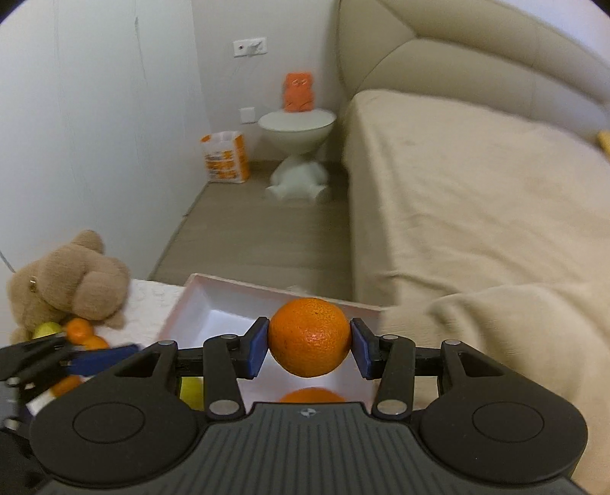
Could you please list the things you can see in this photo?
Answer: I can see a gripper, several orange fruits, some yellow-green fruit, a white tray, a brown plush toy, a bed, a small white side table with an orange object on it, and an orange-and-white bag.
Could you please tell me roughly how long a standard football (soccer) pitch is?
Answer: A standard football pitch is roughly 105 metres long.
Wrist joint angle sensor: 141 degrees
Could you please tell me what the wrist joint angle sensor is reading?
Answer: The wrist joint angle sensor reads 141 degrees.
Can you tell how far the white box located at (x=214, y=300) is from the camera? [cm] Return JSON.
Answer: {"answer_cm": 30}
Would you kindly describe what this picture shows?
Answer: A black gripper holds an orange fruit above a white tray containing more fruit, with a plush toy on the left and a beige bed in a bedroom behind it.
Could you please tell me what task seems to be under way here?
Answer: Moving fruit with a gripper
depth of the point at (x=81, y=159)
[cm] Return JSON.
Answer: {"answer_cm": 62}
